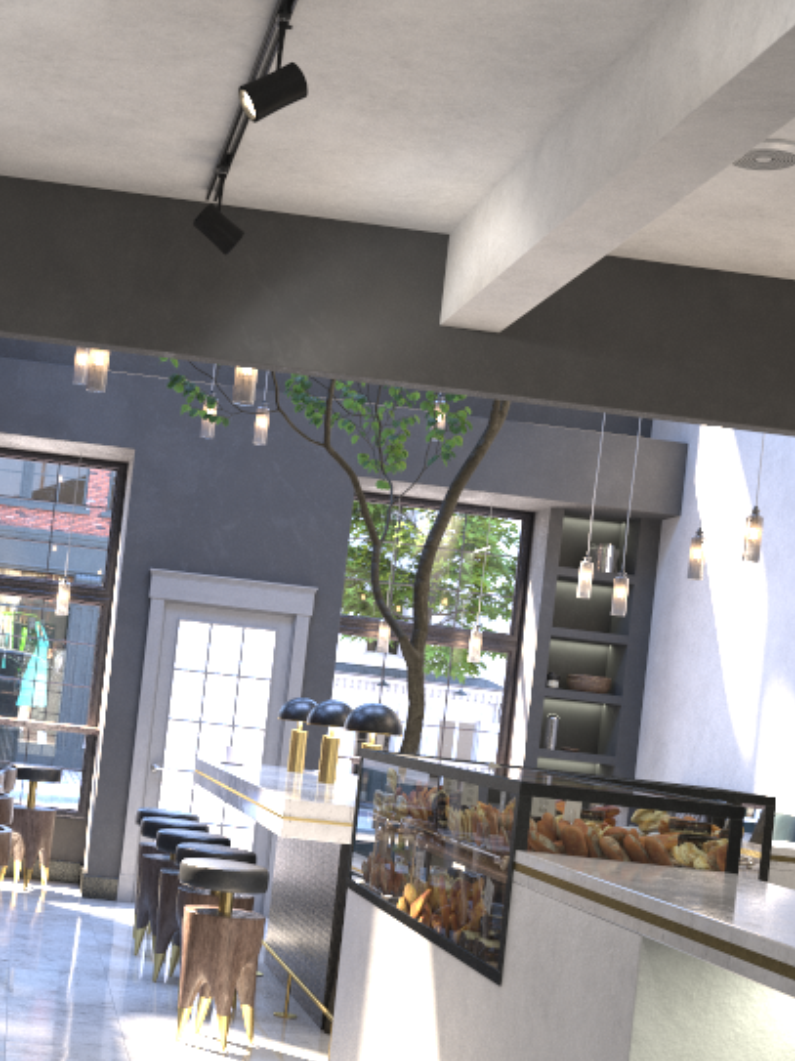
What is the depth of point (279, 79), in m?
3.885
